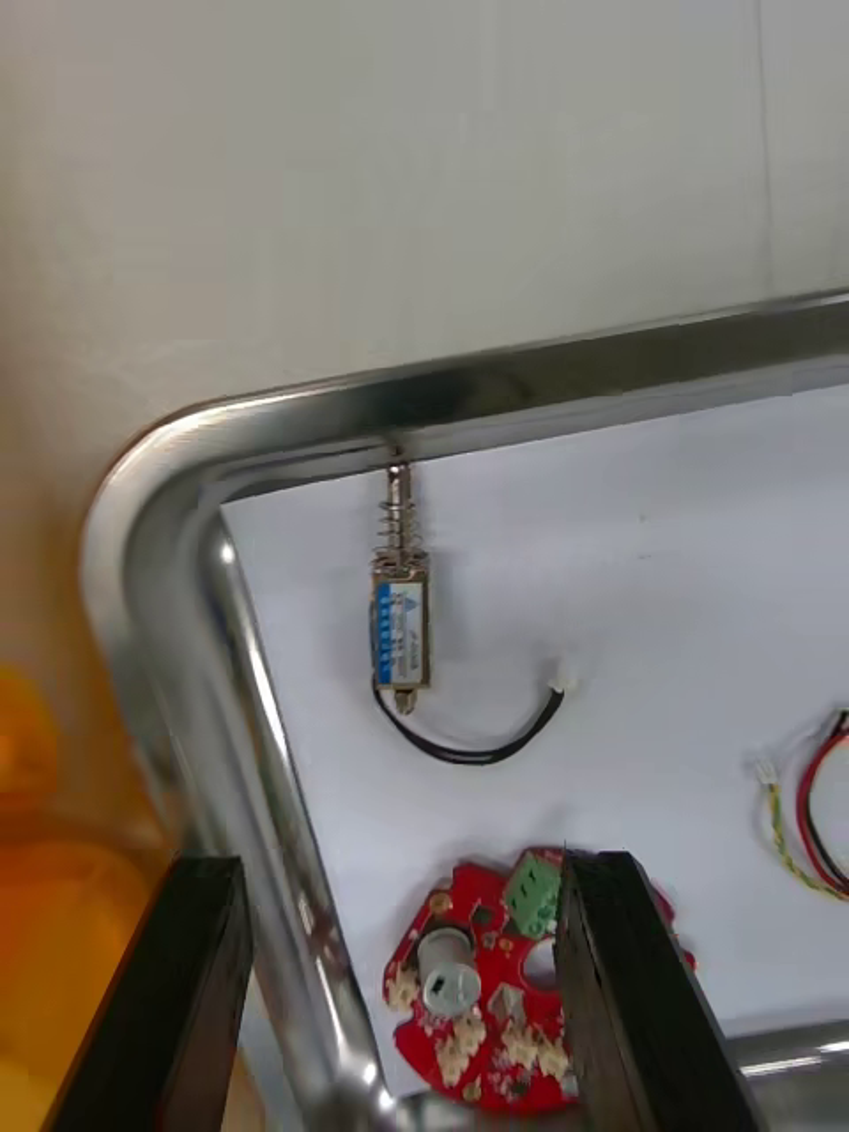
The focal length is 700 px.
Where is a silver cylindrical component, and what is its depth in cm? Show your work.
Pixel: (446, 964)
Edges: (419, 977), (475, 968)
Span in pixels = sqrt((475 - 419)^2 + (977 - 968)^2) = 57 px
Physical span ≈ 1.6 cm
Distance from the camera = focal length * physical span / span in pixels = 700 * 1.6 / 57 = 19.6 cm
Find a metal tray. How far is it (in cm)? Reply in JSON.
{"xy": [172, 611], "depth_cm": 15.9}
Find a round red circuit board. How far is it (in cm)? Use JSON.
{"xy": [513, 1047], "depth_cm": 20.8}
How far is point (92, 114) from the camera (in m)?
0.14
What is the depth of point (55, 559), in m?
0.17
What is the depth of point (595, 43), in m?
0.14
